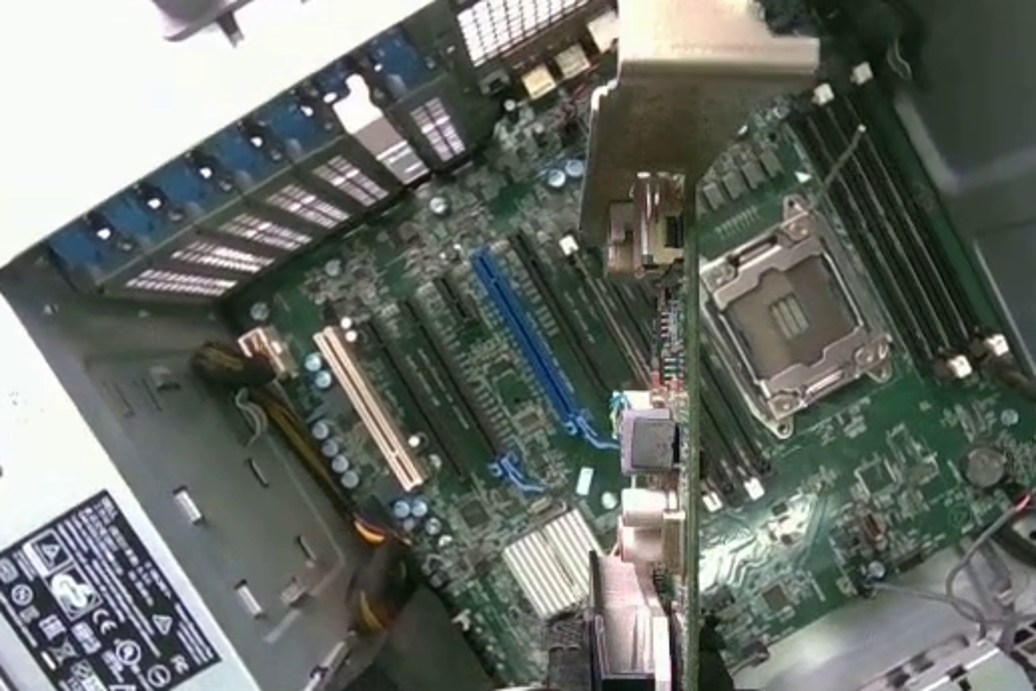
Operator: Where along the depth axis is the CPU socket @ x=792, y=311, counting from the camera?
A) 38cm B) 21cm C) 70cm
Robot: A)
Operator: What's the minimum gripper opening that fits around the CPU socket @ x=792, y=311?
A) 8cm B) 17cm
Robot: A)
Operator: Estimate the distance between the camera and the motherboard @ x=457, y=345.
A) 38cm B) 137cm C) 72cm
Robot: A)
